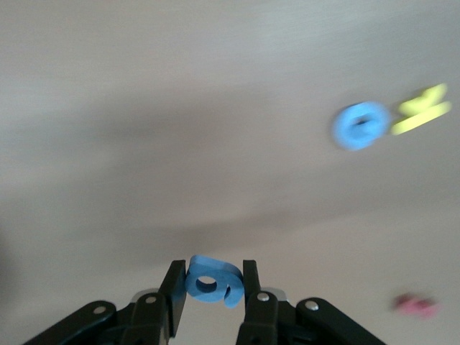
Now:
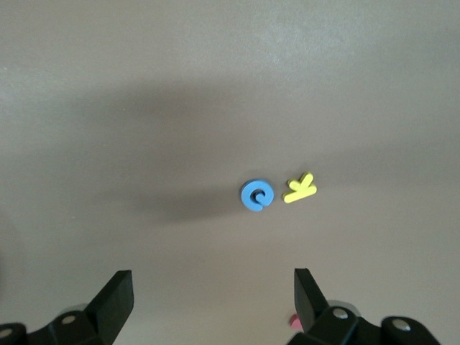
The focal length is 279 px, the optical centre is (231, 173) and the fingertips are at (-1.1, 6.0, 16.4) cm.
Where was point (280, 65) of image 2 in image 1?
out of view
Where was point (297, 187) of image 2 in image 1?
[423, 106]
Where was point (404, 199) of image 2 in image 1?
out of view
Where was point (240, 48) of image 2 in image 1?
out of view
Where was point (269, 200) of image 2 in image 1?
[377, 131]
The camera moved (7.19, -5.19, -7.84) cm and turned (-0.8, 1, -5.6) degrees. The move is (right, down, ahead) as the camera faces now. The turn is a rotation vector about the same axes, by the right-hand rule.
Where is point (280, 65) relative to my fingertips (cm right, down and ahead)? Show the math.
In image 1: out of view, so can't triangulate
Depth by eye ≈ 24.2 cm
Right of the camera = (x - centre x) × depth / focal length = (280 - 231) × 24.2 / 279 = 4.3 cm
Down from the camera = (y - centre y) × depth / focal length = (65 - 173) × 24.2 / 279 = -9.4 cm
Offset = (right, down, depth) - fingertips = (4.3, -9.4, 24.2) - (-1.1, 6.0, 16.4) = (5.4, -15.4, 7.8) cm
Between the fingers? no
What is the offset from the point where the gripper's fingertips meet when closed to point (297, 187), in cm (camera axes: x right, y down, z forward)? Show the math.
In image 1: (423, 106)
Lens distortion: small
Corrected for the turn = (423, 106) rotated by (0.8, -1, 5.6) degrees = (422, 121)
Shift in x = 422 - 297 = 125 px
Pixels from centre = 422 - 231 = 191 px
Depth = (focal length × move right - pixels from centre × move ahead) / shift = (279 × 7.19 - 191 × (-7.84)) / 125 = (2006.01 - (-1497.44)) / 125 = 3503.45 / 125 = 28.0 cm
Right of the camera = (x - centre x) × depth / focal length = (297 - 231) × 28.0 / 279 = 6.6 cm
Down from the camera = (y - centre y) × depth / focal length = (187 - 173) × 28.0 / 279 = 1.4 cm
Offset = (right, down, depth) - fingertips = (6.6, 1.4, 28.0) - (-1.1, 6.0, 16.4) = (7.7, -4.6, 11.6) cm
Between the fingers? no
